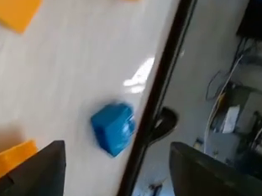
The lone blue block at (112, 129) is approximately 2.4 in in width.
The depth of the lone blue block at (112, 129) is 14.5 in.
